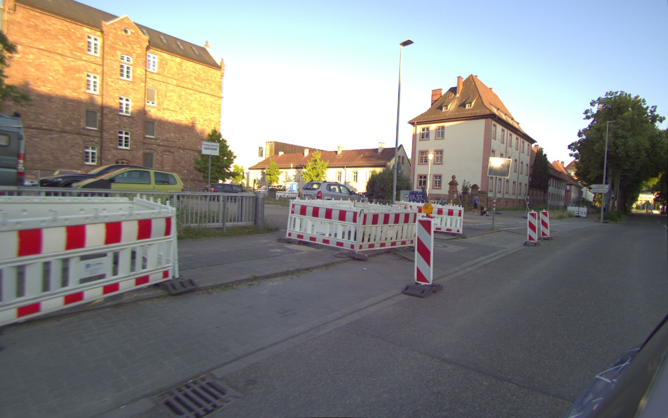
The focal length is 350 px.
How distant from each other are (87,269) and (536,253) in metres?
11.2

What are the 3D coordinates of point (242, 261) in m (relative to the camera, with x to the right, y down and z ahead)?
(-1.70, 1.05, 6.74)

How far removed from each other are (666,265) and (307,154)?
206 feet

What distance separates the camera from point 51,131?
35.6 metres

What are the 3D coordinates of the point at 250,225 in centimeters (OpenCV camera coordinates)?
(-237, 60, 1035)

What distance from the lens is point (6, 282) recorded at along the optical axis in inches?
198

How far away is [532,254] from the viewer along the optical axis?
33.1 ft

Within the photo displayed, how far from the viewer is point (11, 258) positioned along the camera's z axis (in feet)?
10.5

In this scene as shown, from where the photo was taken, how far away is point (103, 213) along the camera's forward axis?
612 centimetres

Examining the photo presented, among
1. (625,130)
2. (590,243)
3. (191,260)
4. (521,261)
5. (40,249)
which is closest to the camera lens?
(40,249)

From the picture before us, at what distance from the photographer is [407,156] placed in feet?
185

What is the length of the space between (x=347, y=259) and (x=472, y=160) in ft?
136

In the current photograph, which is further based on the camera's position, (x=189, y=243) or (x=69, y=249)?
(x=189, y=243)

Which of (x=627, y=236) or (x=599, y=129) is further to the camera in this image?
(x=599, y=129)

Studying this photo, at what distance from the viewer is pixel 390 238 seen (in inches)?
338

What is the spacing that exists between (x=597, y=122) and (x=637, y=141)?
4.03 metres

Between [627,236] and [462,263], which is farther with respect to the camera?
[627,236]

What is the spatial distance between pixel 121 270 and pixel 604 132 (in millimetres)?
42485

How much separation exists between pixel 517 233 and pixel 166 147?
41.5 metres

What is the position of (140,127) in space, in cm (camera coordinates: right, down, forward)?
(-2256, -885, 4112)

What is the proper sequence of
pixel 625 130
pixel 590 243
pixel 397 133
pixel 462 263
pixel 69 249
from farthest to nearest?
pixel 625 130 → pixel 397 133 → pixel 590 243 → pixel 462 263 → pixel 69 249

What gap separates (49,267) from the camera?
552 centimetres

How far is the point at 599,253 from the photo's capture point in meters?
10.5
